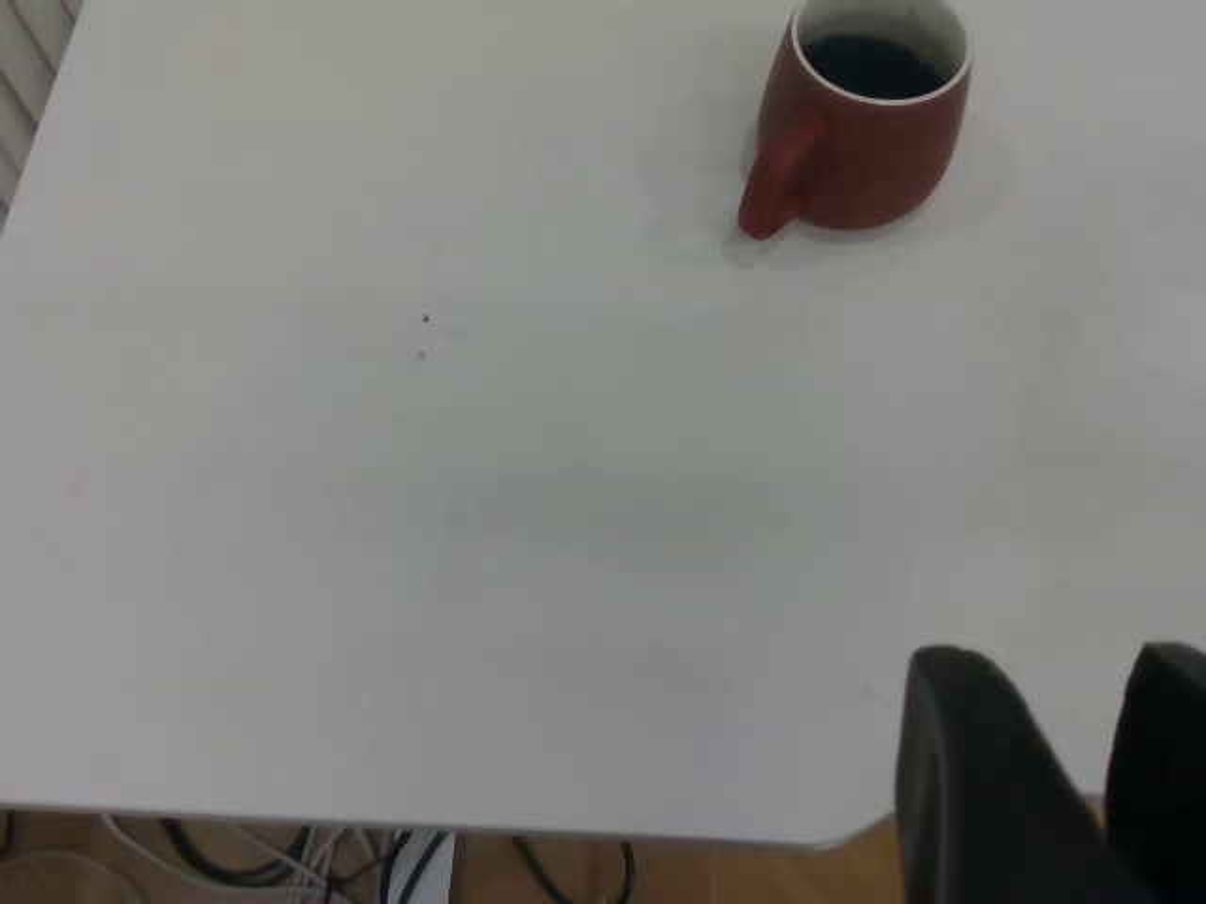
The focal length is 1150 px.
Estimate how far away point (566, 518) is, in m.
0.495
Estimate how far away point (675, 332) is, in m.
0.536
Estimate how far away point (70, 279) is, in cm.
54.9
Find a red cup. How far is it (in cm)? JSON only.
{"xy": [863, 119], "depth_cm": 49.3}
